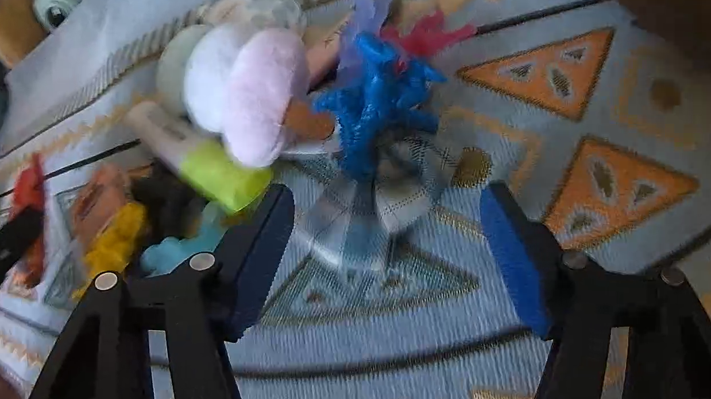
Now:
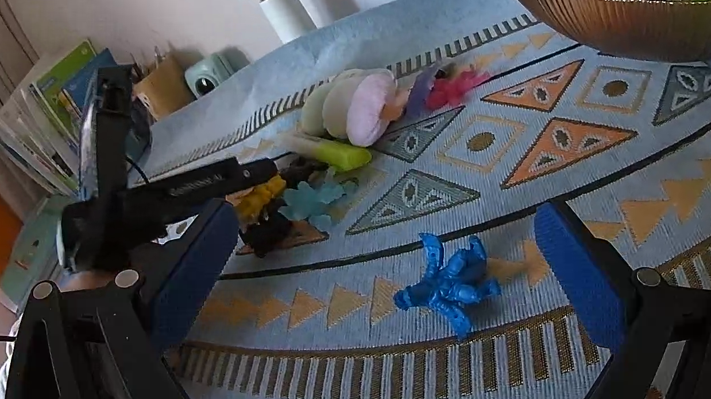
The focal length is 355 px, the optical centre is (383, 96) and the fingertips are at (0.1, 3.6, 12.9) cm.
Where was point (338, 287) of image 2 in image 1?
out of view
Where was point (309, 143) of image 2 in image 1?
[170, 142]
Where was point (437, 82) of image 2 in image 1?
[380, 32]
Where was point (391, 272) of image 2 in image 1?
out of view
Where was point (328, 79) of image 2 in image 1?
[198, 11]
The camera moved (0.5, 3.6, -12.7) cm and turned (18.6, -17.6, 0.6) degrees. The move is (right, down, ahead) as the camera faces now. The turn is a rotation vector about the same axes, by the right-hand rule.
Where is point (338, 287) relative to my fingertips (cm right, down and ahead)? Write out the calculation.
Same point in image 1: out of view, so can't triangulate
Depth by eye ≈ 18.3 cm
Right of the camera ≈ -2.6 cm
Down from the camera ≈ 11.0 cm
From the fingertips = (right, down, depth) - fingertips = (-2.6, 11.0, 18.3) - (0.1, 3.6, 12.9) = (-2.7, 7.4, 5.4) cm
Would the fingertips close on that exact spot? no
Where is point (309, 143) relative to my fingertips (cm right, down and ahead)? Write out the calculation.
Same point in image 1: (170, 142)
Lens distortion: large, but it has little effect on this depth
Without the rotation = (170, 142) rotated by (-18.6, 17.6, -0.6) degrees = (288, 257)
Shift in y = 257 - 143 = 114 px
Pixels from centre = 257 - 96 = 161 px
Depth = (focal length × move down - pixels from centre × move ahead) / shift = (355 × 3.6 - 161 × (-12.7)) / 114 = (1278 - (-2044.7)) / 114 = 3322.7 / 114 = 29.1 cm
Right of the camera = (x - centre x) × depth / focal length = (309 - 383) × 29.1 / 355 = -6.1 cm
Down from the camera = (y - centre y) × depth / focal length = (143 - 96) × 29.1 / 355 = 3.9 cm
From the fingertips = (right, down, depth) - fingertips = (-6.1, 3.9, 29.1) - (0.1, 3.6, 12.9) = (-6.2, 0.3, 16.2) cm
Would the fingertips close on that exact spot? no
